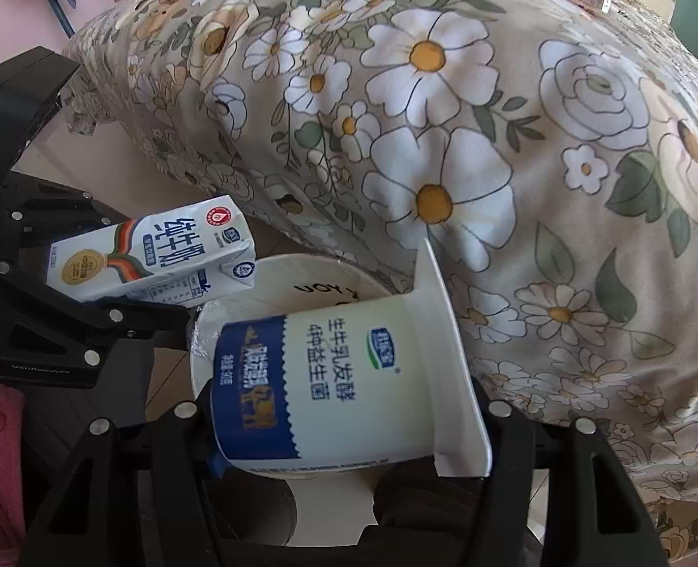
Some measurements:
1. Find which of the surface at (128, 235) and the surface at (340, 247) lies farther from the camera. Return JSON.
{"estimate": "surface at (340, 247)"}
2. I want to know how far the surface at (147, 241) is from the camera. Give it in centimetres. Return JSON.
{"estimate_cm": 14.2}
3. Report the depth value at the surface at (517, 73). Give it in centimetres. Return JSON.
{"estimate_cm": 10.6}
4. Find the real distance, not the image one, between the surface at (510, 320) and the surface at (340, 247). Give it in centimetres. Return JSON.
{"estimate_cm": 19.4}
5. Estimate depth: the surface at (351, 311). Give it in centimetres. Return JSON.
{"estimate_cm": 9.3}
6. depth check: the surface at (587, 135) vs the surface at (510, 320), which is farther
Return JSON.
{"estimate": "surface at (510, 320)"}
